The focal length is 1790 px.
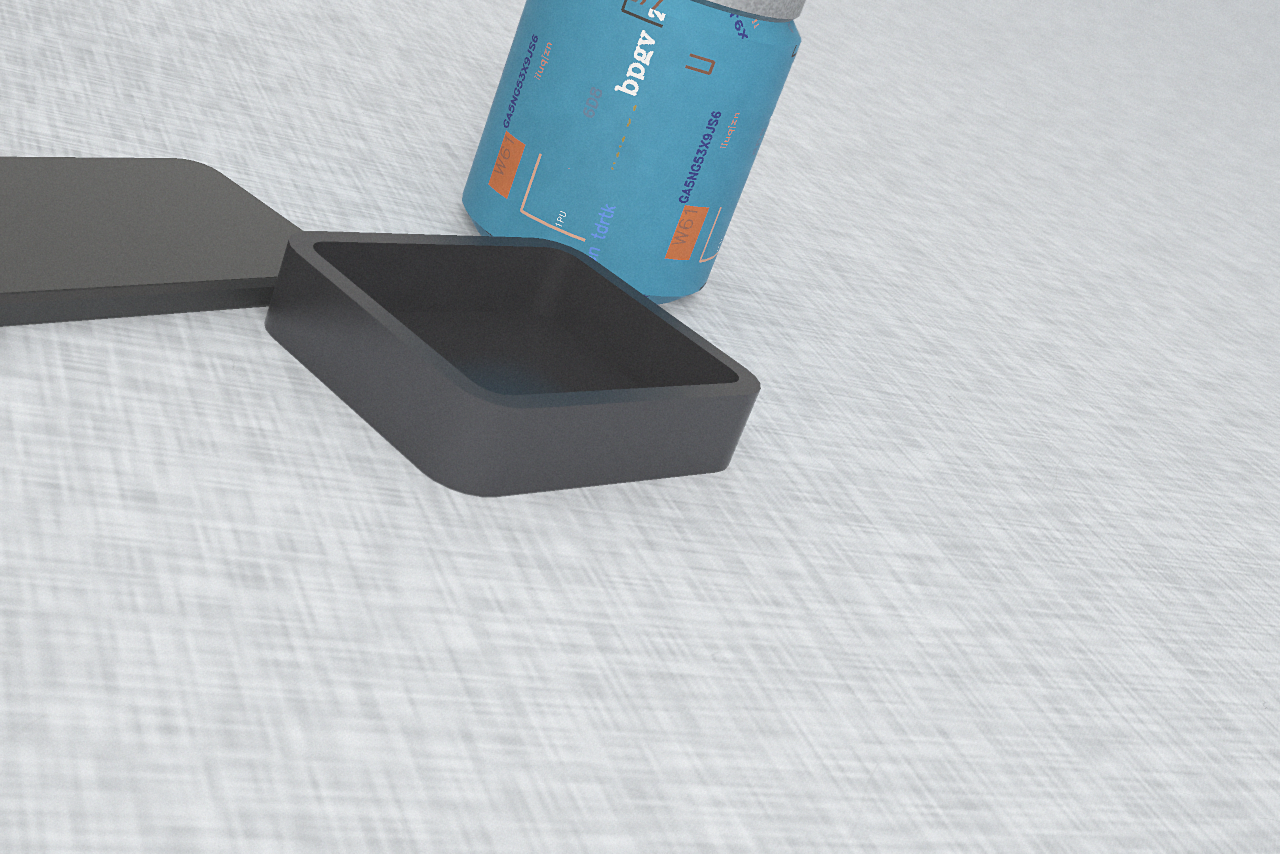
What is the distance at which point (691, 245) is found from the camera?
542 mm

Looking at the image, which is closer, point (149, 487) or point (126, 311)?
point (149, 487)

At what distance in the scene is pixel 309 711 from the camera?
12.04 inches

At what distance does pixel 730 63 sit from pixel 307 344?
161 millimetres

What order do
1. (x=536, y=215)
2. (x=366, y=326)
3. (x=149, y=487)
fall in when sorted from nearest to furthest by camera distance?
(x=149, y=487) < (x=366, y=326) < (x=536, y=215)

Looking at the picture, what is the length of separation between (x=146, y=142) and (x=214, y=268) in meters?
0.106

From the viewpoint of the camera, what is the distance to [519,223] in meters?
0.534

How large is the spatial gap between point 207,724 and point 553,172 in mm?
267

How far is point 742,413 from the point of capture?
17.74 inches

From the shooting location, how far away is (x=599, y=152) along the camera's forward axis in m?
0.519

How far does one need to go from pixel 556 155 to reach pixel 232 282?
0.123m

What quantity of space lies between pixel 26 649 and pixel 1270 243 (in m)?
0.872

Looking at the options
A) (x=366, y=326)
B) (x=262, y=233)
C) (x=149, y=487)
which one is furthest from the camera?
(x=262, y=233)

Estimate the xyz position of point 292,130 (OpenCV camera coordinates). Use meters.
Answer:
(-0.113, -0.097, 0.584)

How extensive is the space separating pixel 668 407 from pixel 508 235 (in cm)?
13.0

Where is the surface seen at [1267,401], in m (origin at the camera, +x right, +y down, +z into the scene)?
(0.249, -0.010, 0.709)

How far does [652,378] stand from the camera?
1.571 feet

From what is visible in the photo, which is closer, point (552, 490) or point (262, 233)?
point (552, 490)

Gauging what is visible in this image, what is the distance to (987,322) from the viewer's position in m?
0.669

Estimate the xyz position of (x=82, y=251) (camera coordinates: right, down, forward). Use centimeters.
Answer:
(-13.1, -4.1, 42.1)

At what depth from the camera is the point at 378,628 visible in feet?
1.104

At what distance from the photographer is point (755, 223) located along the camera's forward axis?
67.9 cm
